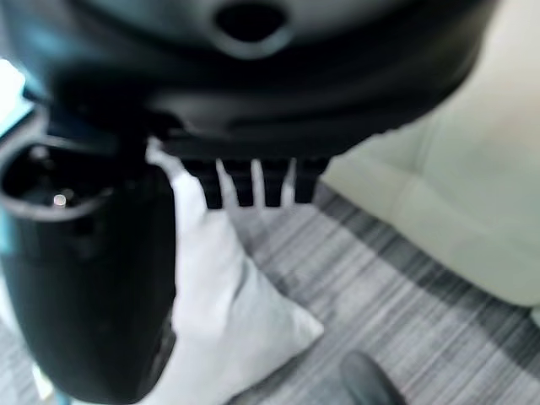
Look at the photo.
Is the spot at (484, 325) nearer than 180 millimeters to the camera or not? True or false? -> False
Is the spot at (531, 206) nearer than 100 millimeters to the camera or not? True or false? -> False
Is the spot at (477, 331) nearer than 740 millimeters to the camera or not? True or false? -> True
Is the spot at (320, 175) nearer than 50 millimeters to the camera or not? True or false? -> False
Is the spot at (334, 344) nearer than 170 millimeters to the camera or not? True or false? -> False
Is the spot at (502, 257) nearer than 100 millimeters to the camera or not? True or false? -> False
